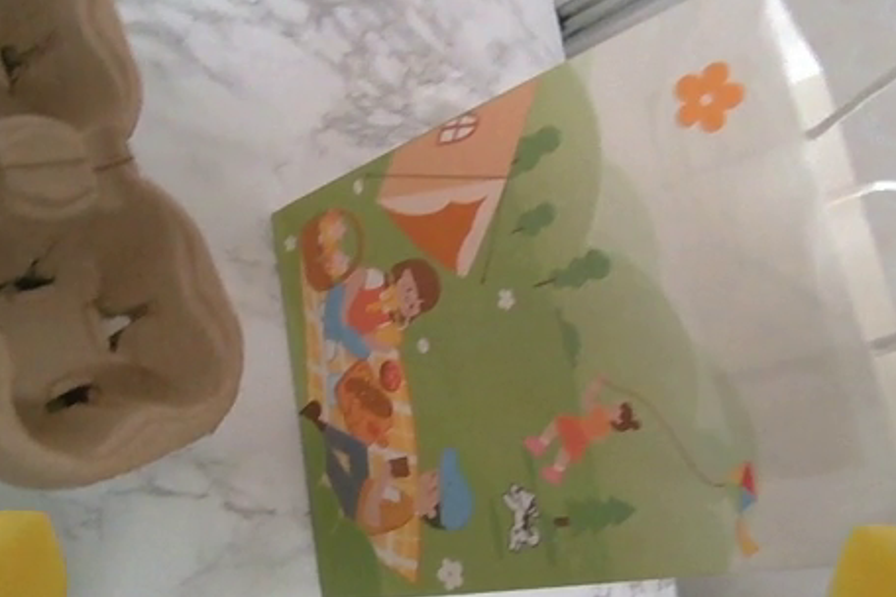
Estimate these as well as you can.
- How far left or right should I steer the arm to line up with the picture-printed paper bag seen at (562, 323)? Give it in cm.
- Something like 4.5 cm to the right.
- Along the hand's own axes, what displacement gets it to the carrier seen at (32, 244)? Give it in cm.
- Move 14.8 cm to the left, 3.7 cm down and 17.6 cm forward.
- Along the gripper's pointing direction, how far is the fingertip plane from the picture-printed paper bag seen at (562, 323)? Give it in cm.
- Approximately 20.6 cm.
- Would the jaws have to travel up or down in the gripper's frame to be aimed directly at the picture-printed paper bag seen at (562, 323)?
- Go down.
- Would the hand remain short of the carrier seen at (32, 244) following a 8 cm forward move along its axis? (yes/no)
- Yes.
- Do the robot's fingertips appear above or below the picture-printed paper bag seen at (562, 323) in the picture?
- The robot's fingertips appear below the picture-printed paper bag seen at (562, 323) in the picture.
